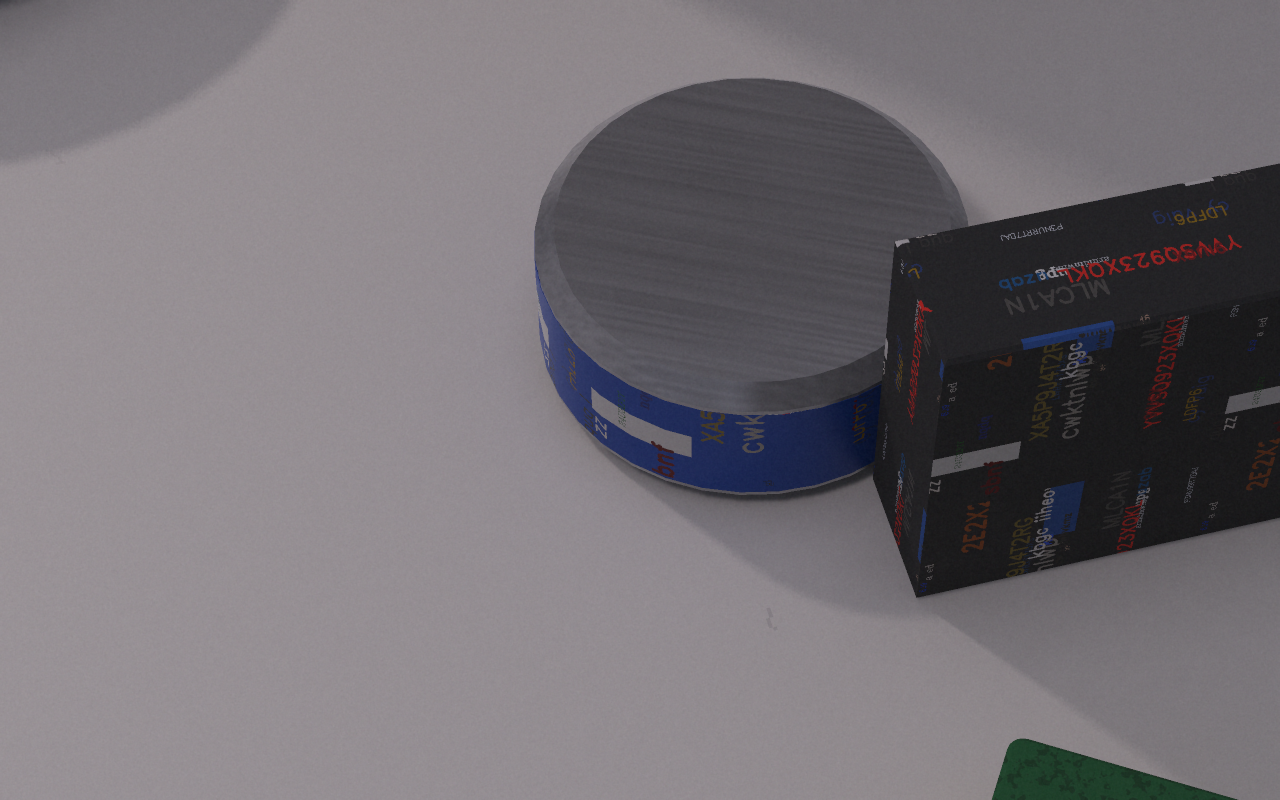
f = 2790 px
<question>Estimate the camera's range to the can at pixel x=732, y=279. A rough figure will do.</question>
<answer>about 53 centimeters</answer>
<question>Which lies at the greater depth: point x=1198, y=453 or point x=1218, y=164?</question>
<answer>point x=1218, y=164</answer>
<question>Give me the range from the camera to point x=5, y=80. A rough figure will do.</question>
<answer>about 61 centimeters</answer>
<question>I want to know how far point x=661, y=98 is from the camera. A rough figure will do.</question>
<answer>about 56 centimeters</answer>
